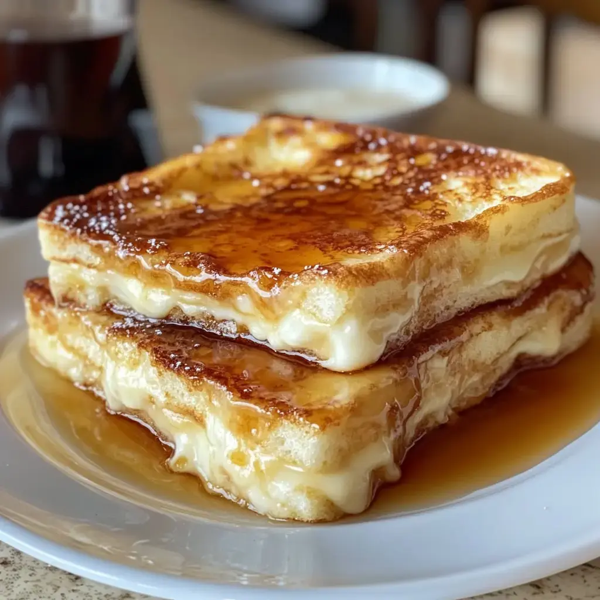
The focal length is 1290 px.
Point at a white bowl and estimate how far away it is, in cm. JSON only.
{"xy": [324, 77], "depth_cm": 60.3}
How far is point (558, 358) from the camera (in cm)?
37.1
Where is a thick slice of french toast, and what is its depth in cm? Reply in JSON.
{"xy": [298, 401], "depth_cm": 29.8}
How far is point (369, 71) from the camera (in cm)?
60.4
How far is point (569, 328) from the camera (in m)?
0.371
